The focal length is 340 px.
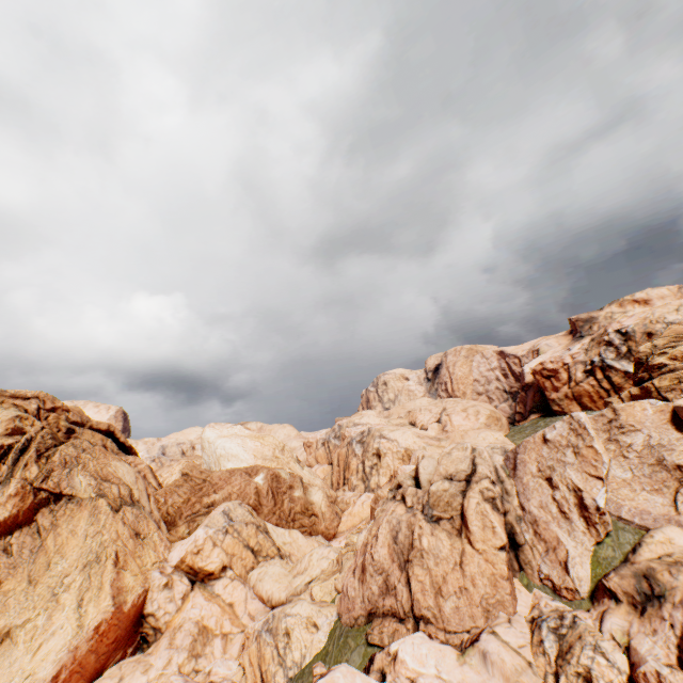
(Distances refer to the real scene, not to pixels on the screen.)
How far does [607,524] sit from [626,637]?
16.6ft

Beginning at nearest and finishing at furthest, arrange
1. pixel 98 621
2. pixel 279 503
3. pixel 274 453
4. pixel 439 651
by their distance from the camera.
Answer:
pixel 439 651
pixel 98 621
pixel 279 503
pixel 274 453

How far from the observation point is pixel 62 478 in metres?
32.3

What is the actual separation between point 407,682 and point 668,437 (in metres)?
17.1

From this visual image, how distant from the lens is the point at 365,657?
18812 millimetres

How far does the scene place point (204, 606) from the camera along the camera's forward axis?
30.3 meters

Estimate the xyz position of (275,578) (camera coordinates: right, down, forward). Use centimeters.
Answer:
(-623, 2255, 3244)

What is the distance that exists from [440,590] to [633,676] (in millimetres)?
8525

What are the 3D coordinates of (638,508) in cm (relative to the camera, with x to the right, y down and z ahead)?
(1446, 812, 1661)

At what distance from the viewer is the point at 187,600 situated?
3125cm

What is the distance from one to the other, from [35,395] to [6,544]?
16677 mm

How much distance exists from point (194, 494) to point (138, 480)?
22.1ft

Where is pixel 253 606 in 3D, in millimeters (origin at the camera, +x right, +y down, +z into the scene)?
(-8081, 24340, 31344)

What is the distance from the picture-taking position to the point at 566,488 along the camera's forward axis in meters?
18.0

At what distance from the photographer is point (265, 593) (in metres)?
31.5

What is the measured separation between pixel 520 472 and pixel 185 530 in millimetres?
35889

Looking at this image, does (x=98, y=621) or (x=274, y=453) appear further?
(x=274, y=453)

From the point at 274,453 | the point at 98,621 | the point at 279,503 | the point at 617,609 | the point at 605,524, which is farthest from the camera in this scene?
the point at 274,453

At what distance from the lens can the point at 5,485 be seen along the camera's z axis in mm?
28469

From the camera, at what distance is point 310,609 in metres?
23.9

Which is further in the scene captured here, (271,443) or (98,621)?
(271,443)

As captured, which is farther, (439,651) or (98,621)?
(98,621)

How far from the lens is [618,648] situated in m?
12.4
